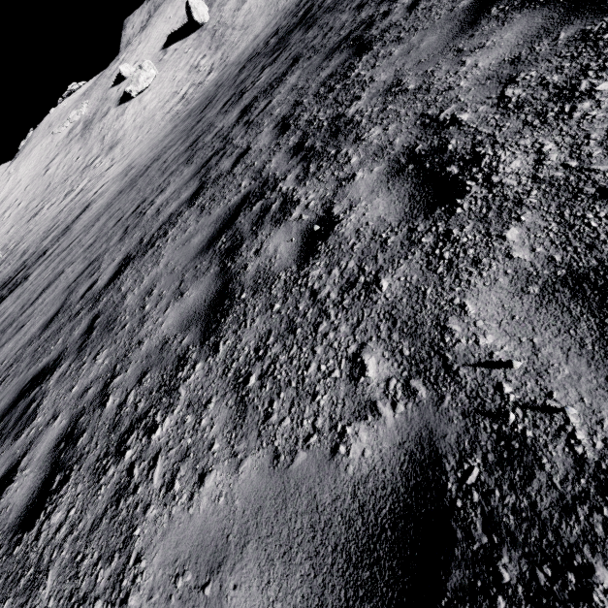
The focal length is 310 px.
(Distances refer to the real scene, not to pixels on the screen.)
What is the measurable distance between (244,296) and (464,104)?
2.57 m

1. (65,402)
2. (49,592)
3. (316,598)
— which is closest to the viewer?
(316,598)

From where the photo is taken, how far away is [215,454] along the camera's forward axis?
1.90 m

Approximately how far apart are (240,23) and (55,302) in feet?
101

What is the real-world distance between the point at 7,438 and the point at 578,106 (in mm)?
6528

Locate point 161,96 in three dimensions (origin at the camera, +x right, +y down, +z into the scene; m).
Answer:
(-12.84, -18.72, 28.13)

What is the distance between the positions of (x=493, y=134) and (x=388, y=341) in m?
1.80

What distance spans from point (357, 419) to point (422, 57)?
450cm

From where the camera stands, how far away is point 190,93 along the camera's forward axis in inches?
985

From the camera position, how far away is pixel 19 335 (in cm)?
754

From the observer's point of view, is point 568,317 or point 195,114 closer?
point 568,317

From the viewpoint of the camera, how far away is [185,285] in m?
3.72

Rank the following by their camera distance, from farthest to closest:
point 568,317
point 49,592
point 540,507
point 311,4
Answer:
1. point 311,4
2. point 49,592
3. point 568,317
4. point 540,507

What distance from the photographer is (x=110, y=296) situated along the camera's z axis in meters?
5.25

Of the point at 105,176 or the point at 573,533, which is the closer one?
the point at 573,533

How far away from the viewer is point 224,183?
5516 mm

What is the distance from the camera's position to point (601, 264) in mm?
1348

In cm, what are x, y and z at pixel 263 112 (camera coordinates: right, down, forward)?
(-95, -450, 730)

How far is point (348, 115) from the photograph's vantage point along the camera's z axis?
13.5 feet

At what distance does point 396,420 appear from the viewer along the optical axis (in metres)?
1.44

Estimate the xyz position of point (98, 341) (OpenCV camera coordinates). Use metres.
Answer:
(-2.77, 0.51, 4.21)

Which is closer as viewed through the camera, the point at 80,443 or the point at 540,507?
the point at 540,507

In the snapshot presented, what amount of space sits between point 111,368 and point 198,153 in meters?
7.41
